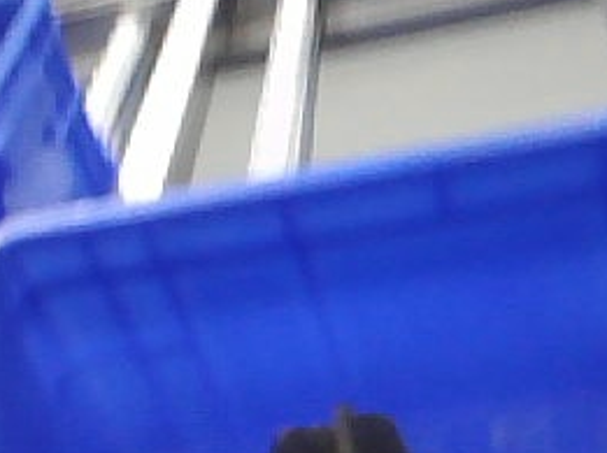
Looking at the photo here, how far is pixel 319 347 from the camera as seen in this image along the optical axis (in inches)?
21.46

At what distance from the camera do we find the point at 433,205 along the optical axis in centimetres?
49.2

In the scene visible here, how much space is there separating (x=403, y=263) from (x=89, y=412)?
0.177 m

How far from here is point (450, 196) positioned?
1.602 ft

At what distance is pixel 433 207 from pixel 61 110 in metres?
0.368

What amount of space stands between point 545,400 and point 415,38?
620 millimetres

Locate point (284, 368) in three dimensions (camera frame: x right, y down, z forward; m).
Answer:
(-0.009, 0.068, 0.555)

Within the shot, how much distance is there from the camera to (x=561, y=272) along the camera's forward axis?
51.1cm

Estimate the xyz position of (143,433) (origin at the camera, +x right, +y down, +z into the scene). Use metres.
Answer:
(-0.081, 0.105, 0.586)

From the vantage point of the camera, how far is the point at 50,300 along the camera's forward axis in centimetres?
53.6

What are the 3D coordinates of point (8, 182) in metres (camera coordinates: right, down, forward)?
(-0.169, -0.025, 0.657)

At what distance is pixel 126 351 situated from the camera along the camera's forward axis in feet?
1.818

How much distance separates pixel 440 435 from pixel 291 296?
0.109 meters

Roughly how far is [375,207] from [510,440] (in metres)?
0.143

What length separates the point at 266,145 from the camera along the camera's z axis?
0.874 meters

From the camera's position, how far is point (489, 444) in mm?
554

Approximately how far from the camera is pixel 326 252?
20.06 inches

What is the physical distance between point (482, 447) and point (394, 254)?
11.4cm
